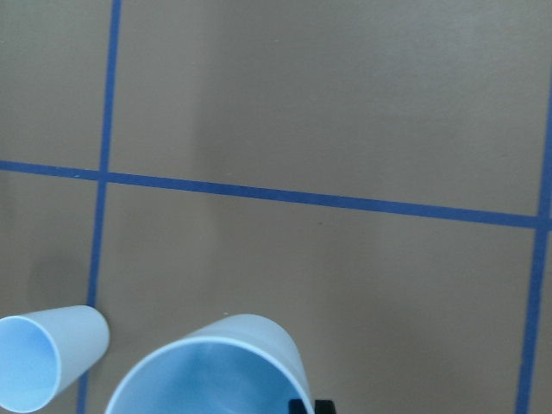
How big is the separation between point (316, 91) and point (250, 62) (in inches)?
2.66

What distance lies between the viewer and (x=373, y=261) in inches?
13.47

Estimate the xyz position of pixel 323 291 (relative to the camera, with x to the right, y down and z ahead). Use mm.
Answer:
(41, 76, 350)

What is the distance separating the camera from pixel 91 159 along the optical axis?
0.40 m

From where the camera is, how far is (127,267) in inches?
15.24

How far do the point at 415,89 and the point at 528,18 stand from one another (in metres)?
0.10

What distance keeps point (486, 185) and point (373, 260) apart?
11.0cm

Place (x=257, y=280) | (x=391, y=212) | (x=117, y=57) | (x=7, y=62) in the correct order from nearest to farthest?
(x=391, y=212), (x=257, y=280), (x=117, y=57), (x=7, y=62)

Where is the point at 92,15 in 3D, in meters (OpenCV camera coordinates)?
(-0.183, -0.190, 0.395)

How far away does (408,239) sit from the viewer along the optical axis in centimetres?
33.6

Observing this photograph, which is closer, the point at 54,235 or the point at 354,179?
the point at 354,179

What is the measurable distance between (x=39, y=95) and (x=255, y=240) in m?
0.27

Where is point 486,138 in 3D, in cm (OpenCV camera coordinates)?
(17.1, -5.5, 32.5)

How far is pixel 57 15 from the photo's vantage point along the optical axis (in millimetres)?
403

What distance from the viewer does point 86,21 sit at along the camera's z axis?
39.7 centimetres

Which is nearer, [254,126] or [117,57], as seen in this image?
[254,126]

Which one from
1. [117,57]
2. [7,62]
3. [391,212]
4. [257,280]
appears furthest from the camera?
[7,62]

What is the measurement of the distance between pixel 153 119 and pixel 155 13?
102 mm

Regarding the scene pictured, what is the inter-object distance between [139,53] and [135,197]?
0.14 meters

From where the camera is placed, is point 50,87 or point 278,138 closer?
point 278,138

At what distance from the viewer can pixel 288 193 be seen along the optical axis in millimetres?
356

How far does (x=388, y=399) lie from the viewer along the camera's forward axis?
339mm

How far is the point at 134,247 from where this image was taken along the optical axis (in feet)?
1.26
